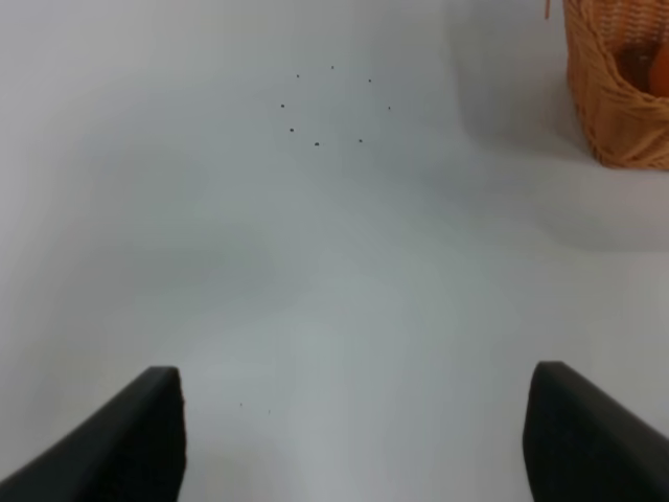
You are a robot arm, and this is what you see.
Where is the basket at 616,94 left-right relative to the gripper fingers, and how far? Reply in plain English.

For the fingers to line up with the basket at 616,94, the hand should shift 17.4 cm right.

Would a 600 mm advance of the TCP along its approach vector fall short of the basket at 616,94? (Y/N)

N

